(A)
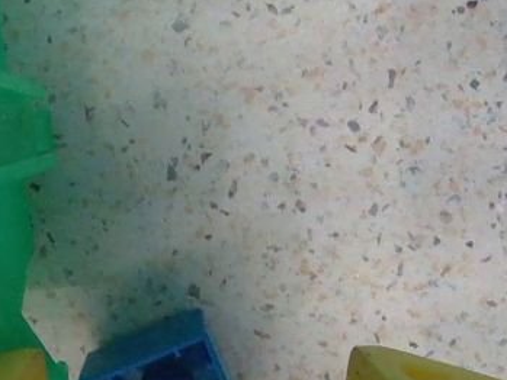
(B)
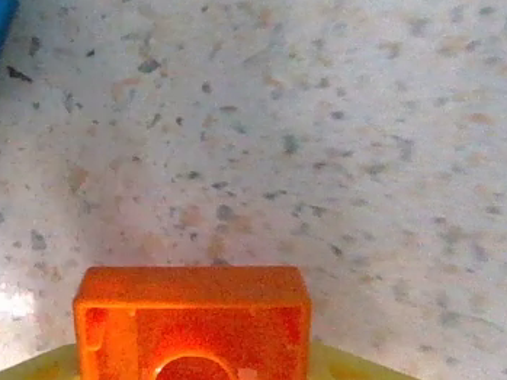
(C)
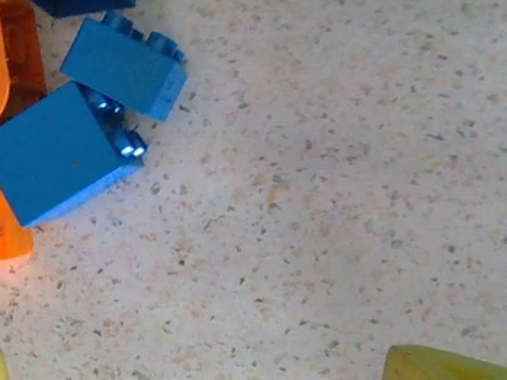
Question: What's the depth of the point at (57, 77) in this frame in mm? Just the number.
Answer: 200

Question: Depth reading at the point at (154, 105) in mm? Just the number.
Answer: 171

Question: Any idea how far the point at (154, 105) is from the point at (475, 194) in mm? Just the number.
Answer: 110

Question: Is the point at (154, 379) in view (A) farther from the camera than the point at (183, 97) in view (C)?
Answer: no

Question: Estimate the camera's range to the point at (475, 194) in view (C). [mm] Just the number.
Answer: 198

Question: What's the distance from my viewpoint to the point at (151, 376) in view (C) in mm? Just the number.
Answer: 204

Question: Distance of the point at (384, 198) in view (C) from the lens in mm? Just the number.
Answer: 199

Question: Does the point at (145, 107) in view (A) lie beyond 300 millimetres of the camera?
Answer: no

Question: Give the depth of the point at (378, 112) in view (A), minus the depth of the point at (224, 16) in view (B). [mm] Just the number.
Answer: 62

